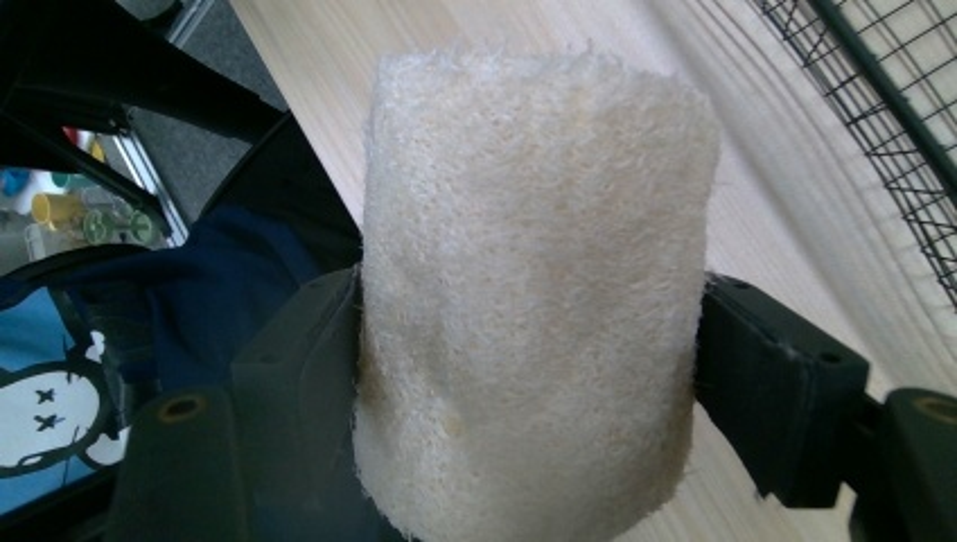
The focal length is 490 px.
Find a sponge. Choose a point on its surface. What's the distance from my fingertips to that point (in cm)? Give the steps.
Where the fingertips would meet: at (516, 299), depth ≈ 11.2 cm
Sponge: at (531, 294), depth ≈ 7.0 cm
Forward = object depth − fingertip depth = 7.0 − 11.2 = -4.2 cm
Right of the fingertips ≈ -0.1 cm
Down from the fingertips ≈ -0.3 cm
Straight-line distance = √(forward² + right² + down²) = √((-4.2)² + (-0.1)² + (-0.3)²) = 4.2 cm
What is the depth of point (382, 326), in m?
0.082
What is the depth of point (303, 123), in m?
0.284
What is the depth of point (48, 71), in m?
0.336
